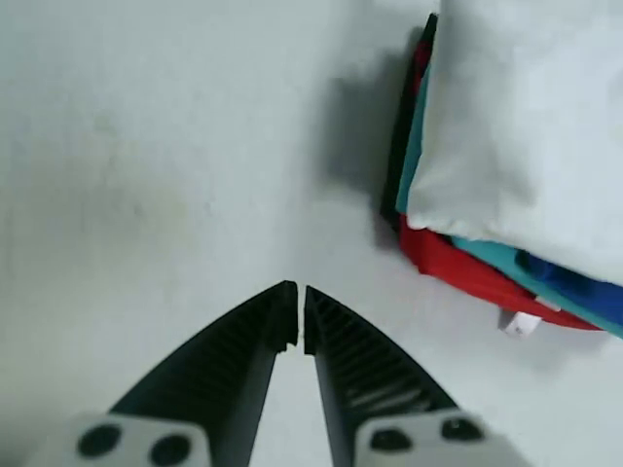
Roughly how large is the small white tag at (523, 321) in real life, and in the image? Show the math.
Real size ≈ 1.6 cm
Edge pixels: (513, 336), (530, 314)
Apparent size = √((530 - 513)² + (336 - 314)²) = 28 px
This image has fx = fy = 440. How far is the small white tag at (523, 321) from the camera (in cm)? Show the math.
Distance from the camera = focal length × real size / apparent size = 440 × 1.6 / 28 = 25.1 cm
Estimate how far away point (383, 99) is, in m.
0.275
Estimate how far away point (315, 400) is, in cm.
22.9
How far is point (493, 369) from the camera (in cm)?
25.2
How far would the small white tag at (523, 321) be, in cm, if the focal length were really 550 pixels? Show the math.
Distance from the camera = focal length × real size / apparent size = 550 × 1.6 / 28 = 31.4 cm
